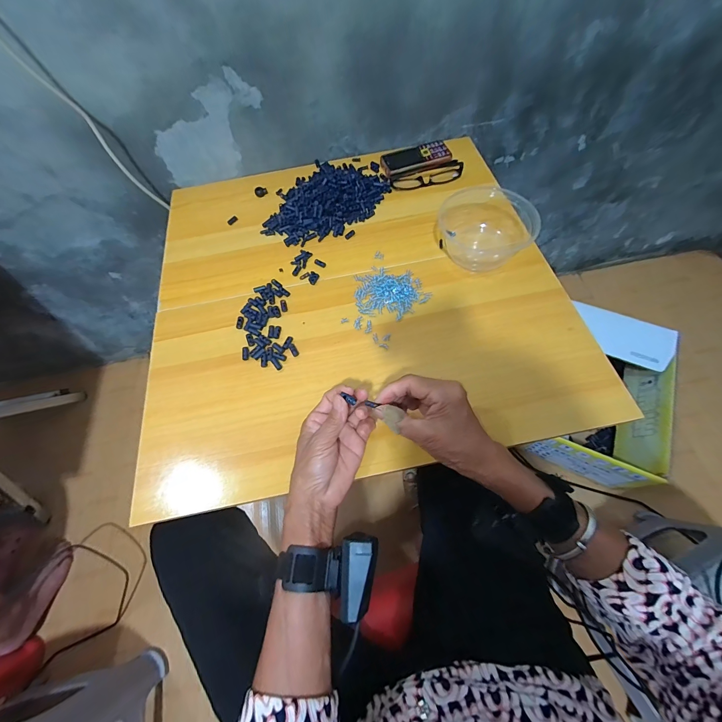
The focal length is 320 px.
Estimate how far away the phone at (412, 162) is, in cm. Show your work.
Opposite edges: (381, 168), (450, 150)
True size parallel to the image plane ≈ 13.3 cm
Size in pixels = √((450 − 381)² + (168 − 150)²) = 71 px
Depth = focal length × true size ÷ size in pixels = 320 × 13.3 ÷ 71 = 59.9 cm
